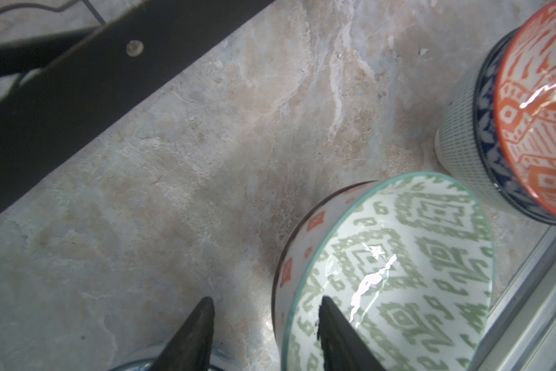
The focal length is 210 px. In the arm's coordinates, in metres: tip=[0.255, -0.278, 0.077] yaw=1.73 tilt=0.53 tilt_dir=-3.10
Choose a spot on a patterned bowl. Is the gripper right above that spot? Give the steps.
Patterned bowl: at (403, 263)
Where the gripper would land: (258, 263)
Error right in the picture ≈ 0.093 m
Error up in the picture ≈ 0.005 m
Picture right, in the arm's axes = (cos(yaw), sin(yaw)) = (cos(1.73), sin(1.73)) = (-0.159, 0.987)
Picture up, in the arm's axes = (-sin(yaw), cos(yaw)) = (-0.987, -0.159)
Move = error right * picture right + error up * picture up = 0.093 * (-0.159, 0.987) + 0.005 * (-0.987, -0.159) = (-0.020, 0.091) m
Goal = tip + move = (0.255, -0.278) + (-0.020, 0.091) = (0.235, -0.187) m
Distance to move = sqrt((-0.020)^2 + 0.091^2) = 0.093 m
Lined up (within 0.02 m)? 0.093 >= 0.02, so no
